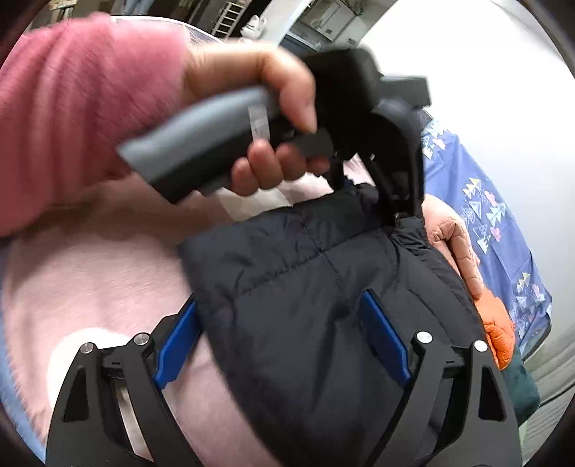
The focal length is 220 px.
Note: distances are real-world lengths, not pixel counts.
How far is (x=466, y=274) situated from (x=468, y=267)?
1.7 cm

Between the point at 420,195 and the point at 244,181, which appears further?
the point at 420,195

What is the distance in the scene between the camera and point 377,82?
8.3 cm

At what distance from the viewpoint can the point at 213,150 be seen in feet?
0.29

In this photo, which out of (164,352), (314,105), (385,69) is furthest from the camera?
(385,69)

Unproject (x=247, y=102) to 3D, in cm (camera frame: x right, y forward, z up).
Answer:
(-1.7, 8.6, 6.0)

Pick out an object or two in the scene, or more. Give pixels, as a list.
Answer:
- jacket (323, 305)

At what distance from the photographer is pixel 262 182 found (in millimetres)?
113

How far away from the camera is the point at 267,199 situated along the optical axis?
0.20 meters

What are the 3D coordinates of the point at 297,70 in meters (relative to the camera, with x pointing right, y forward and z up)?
(0.006, 0.084, 0.078)

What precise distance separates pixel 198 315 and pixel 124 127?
92 millimetres

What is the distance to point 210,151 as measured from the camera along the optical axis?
86 millimetres

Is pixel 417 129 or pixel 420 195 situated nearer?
pixel 417 129

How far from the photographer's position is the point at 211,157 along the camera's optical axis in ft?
0.29

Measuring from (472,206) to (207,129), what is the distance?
121.4 cm

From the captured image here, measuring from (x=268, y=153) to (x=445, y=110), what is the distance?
146.2cm

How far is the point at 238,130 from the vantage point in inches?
3.51

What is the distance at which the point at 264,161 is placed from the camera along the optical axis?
0.333 ft
